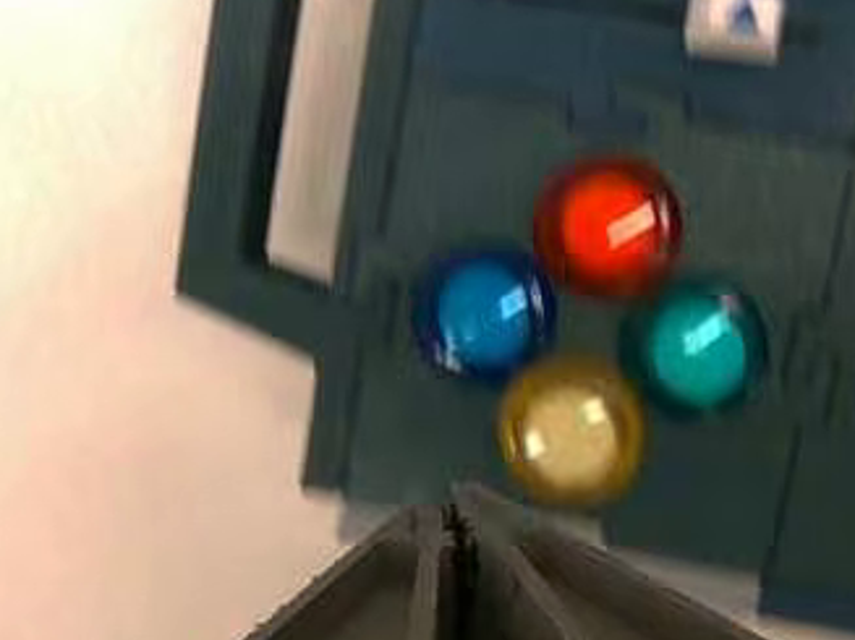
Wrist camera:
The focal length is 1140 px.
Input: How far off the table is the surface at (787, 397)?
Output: 3.4 inches
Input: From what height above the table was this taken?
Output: 13.5 inches
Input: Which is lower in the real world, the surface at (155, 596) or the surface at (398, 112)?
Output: the surface at (155, 596)
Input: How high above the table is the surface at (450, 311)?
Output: 3.7 inches
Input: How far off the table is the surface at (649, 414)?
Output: 3.4 inches
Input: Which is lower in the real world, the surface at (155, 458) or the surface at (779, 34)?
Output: the surface at (155, 458)
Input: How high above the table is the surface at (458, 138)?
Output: 3.4 inches
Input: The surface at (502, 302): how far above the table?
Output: 3.7 inches
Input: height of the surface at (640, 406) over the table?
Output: 3.5 inches
